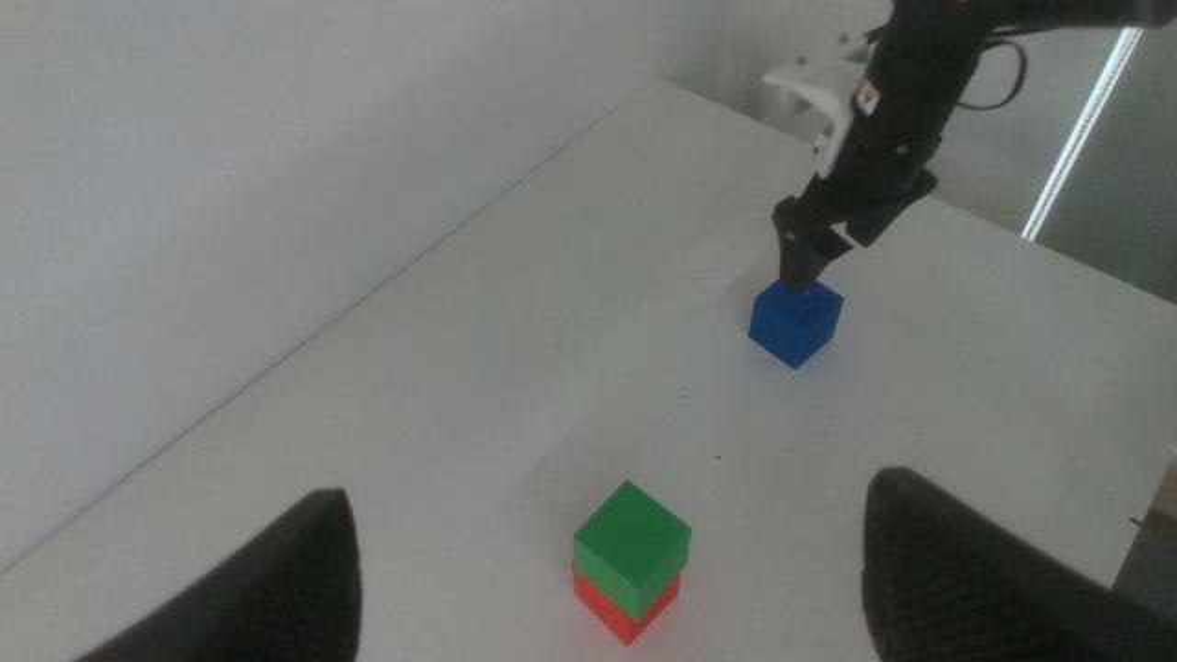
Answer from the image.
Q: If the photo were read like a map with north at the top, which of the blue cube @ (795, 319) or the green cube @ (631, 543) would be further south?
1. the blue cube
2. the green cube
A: 2
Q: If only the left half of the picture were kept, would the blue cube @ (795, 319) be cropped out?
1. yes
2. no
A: 1
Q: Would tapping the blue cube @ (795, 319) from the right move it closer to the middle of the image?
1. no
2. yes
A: 2
